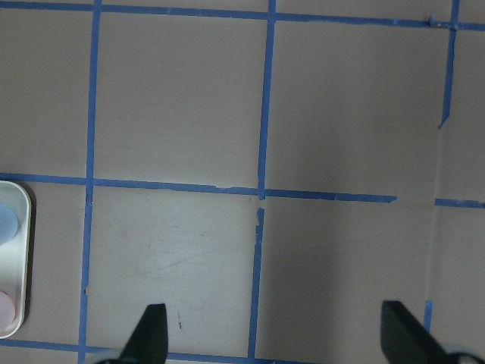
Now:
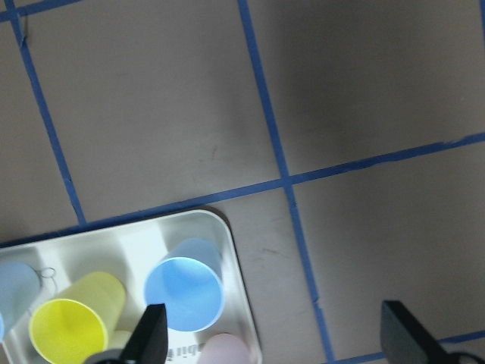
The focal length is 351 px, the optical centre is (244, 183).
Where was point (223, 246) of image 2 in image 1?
[23, 220]
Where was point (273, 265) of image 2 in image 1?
[60, 246]
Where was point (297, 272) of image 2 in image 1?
[77, 259]
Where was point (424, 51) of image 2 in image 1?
[215, 116]
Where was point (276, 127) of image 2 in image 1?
[93, 138]
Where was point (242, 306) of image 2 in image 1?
[21, 275]
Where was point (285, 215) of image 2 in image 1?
[80, 208]
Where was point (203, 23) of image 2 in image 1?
[63, 47]
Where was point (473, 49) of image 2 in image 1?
[250, 126]
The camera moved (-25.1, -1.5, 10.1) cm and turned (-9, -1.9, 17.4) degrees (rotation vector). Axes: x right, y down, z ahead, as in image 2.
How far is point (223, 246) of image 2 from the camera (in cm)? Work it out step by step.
Match in image 1: (23, 220)
Lens distortion: small
Without the rotation = (23, 220) rotated by (9, 1.9, -17.4) degrees = (55, 226)
Parallax in x = 55 - 223 = -168 px
Pixels from centre = 55 - 244 = -189 px
Depth = (focal length * move right - pixels from centre * move ahead) / parallax = (351 * (-25.1) - (-189) * 10.1) / (-168) = (-8810.1 - (-1908.9)) / (-168) = -6901.2 / (-168) = 41.1 cm
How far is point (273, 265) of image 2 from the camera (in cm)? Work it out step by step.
Match in image 1: (60, 246)
Lens distortion: small
Without the rotation = (60, 246) rotated by (9, 1.9, -17.4) degrees = (97, 238)
Parallax in x = 97 - 273 = -176 px
Pixels from centre = 97 - 244 = -147 px
Depth = (focal length * move right - pixels from centre * move ahead) / parallax = (351 * (-25.1) - (-147) * 10.1) / (-176) = (-8810.1 - (-1484.7)) / (-176) = -7325.4 / (-176) = 41.6 cm
